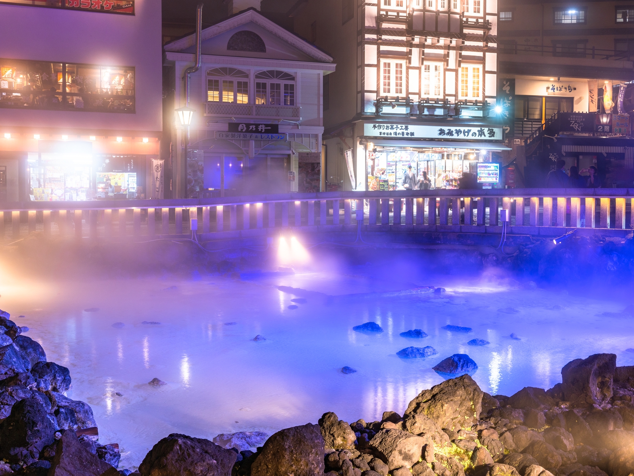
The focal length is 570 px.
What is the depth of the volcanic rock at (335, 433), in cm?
411.7
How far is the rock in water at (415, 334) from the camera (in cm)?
812.5
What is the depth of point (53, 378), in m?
5.320
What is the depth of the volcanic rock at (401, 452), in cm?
377.3
